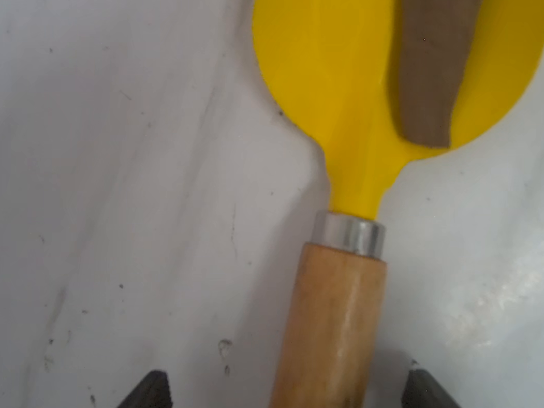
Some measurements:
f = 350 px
Operator: Report the point-to-point distance between the yellow trowel seen at (333, 27) and the point at (309, 95).
Robot: 0.016 m
Operator: Measure how far the point at (51, 54) and the point at (102, 50) are from each other.
Robot: 0.017 m
Operator: Which would the camera see as farther away: the yellow trowel seen at (333, 27) or the point at (174, 380)?
Robot: the point at (174, 380)
Operator: What depth does the camera see the point at (102, 50) at?
Robot: 0.108 m
Operator: Give the depth of the point at (51, 54) relative to the camera.
Robot: 0.111 m
Operator: Tell me the distance from the camera to the point at (278, 303).
Robot: 0.102 m
